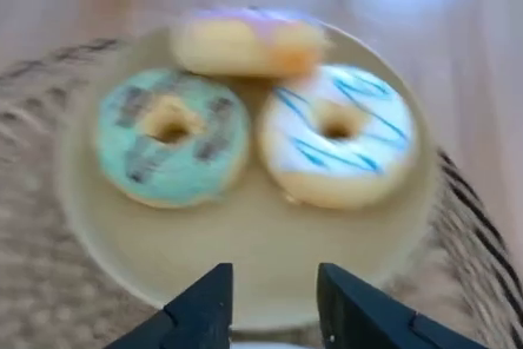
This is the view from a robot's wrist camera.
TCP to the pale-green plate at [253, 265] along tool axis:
8.0 cm
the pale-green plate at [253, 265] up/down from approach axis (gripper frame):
3.6 cm down
